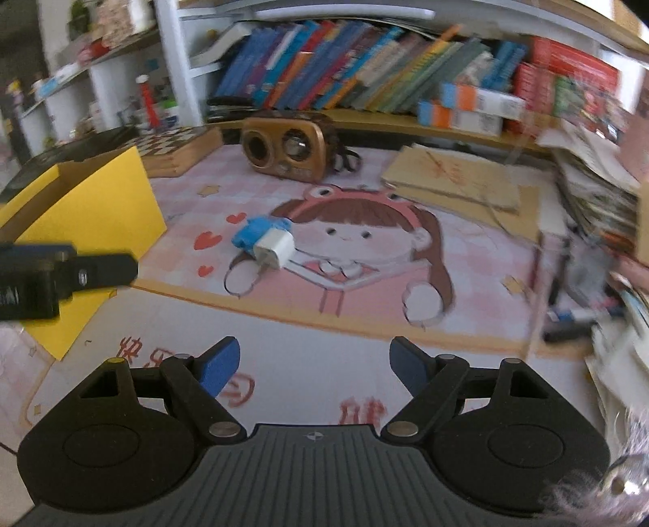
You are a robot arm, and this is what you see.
What is the distance between the camera and the spot at (497, 212) (centimeters)? Return JSON.
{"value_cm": 31.1}
Find the distance between the brown retro radio located at (284, 144) and the camera. [centimeters] Return JSON.
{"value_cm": 36.8}
If you stretched a string from the yellow cardboard box located at (85, 203) straight to the pink cartoon desk mat located at (467, 251), how long would it be (centimeters)? Return JSON.
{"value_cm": 38.0}
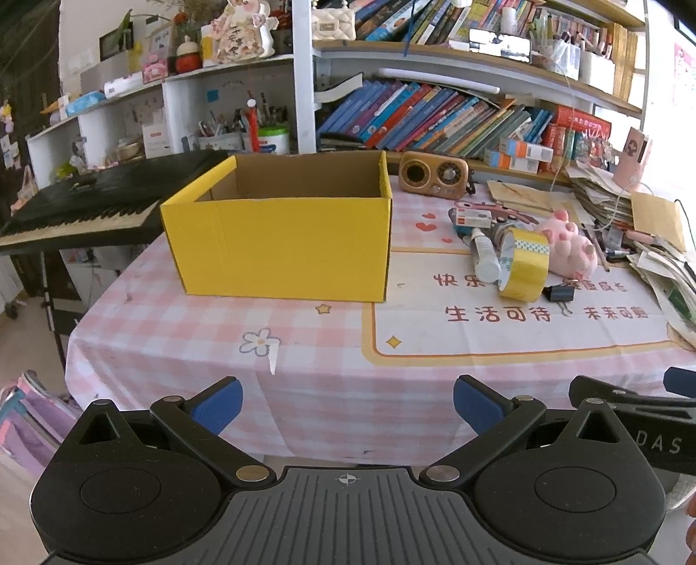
What is the distance between the camera and the counter located at (305, 348) (centimeters)? Return JSON.
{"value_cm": 29.8}
Find the distance between the spot at (509, 486) and the camera. [centimeters] Return JSON.
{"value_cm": 5.2}
If you stretched a string from the counter located at (305, 348) straight to the box located at (279, 244), how long would it be (centimeters)? Return JSON.
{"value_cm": 10.5}
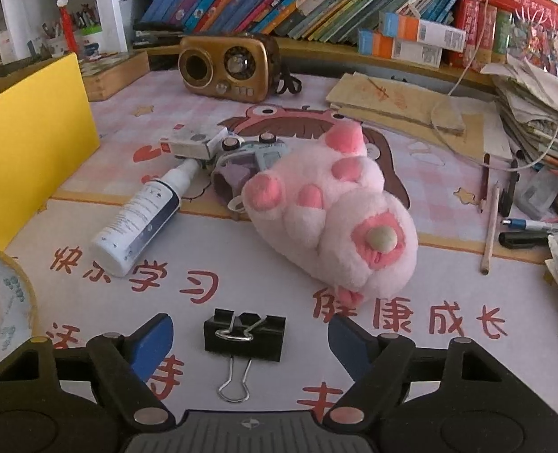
What is the distance between the camera and the pink plush paw located at (332, 207) (centimeters)? Return JSON.
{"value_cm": 17.3}
Find the distance between the spot at (219, 240) and the camera. [centimeters] Return JSON.
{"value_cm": 23.5}
If you stretched a string from the spot at (224, 10) straight to the pink plush paw located at (332, 207), how long would it be (centimeters)? Return JSON.
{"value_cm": 55.5}
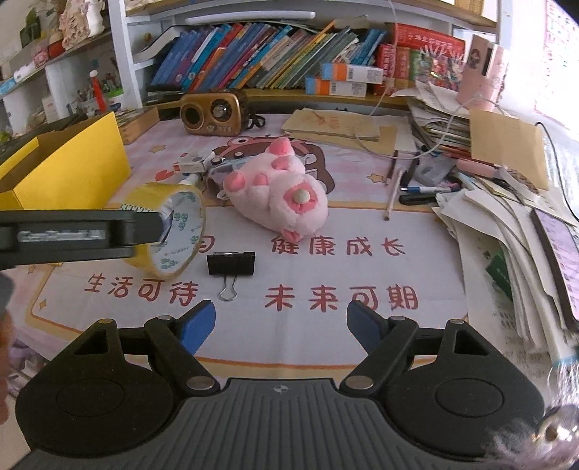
What is the distance between the camera and the binder clip located at (231, 266) (centimeters)? Return JSON.
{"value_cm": 24.0}
Find the distance between the spot at (342, 286) and the camera. [centimeters] Return JSON.
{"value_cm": 23.3}
If you stretched a string from the binder clip located at (231, 266) straight to the spot at (309, 40), how long would it be (centimeters)? Return JSON.
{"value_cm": 59.7}
